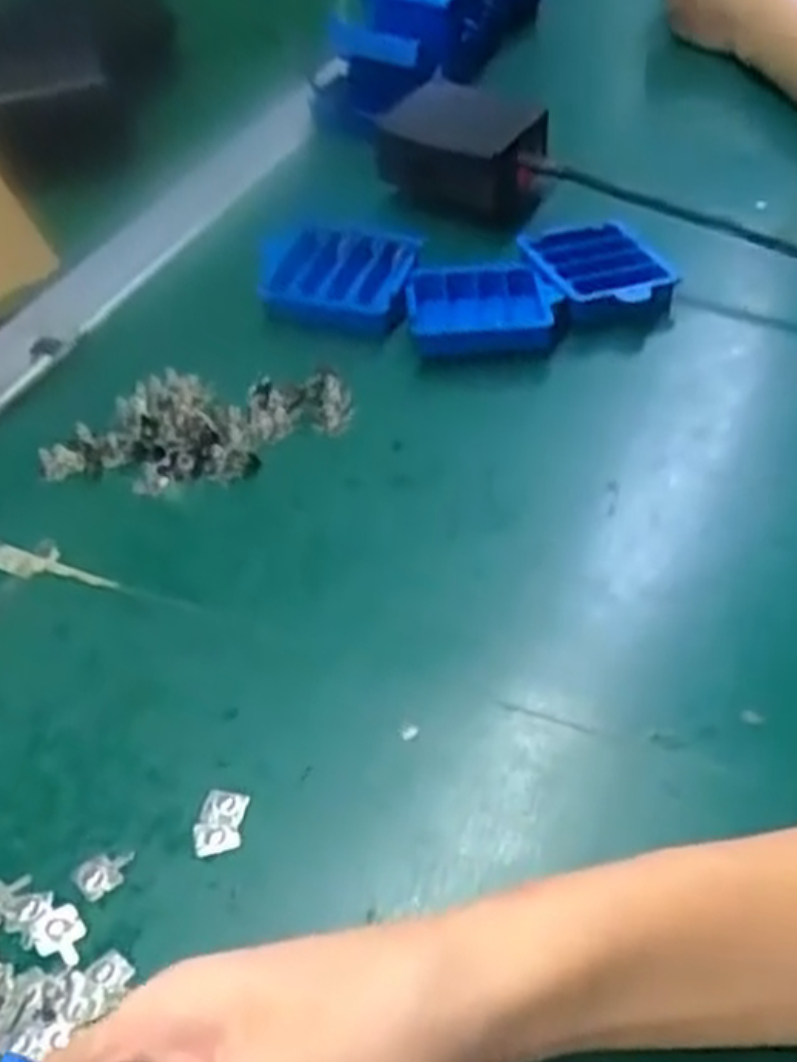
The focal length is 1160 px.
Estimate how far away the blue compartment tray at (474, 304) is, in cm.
58.0
